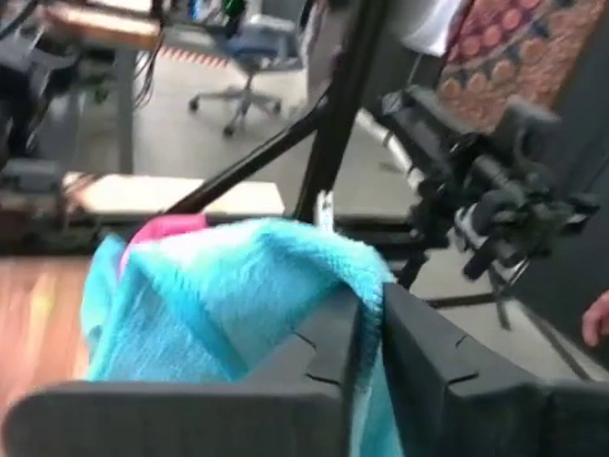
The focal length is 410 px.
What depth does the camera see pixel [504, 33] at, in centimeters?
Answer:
210.2cm or so.
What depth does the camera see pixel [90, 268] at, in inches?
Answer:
Pixel [90, 268] sits about 20.1in away.
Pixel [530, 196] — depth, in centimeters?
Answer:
49.3cm, roughly.
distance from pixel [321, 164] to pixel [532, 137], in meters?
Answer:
Just about 0.282m.
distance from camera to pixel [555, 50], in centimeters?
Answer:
It's 184.3cm away.
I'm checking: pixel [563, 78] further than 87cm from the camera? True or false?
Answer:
True.
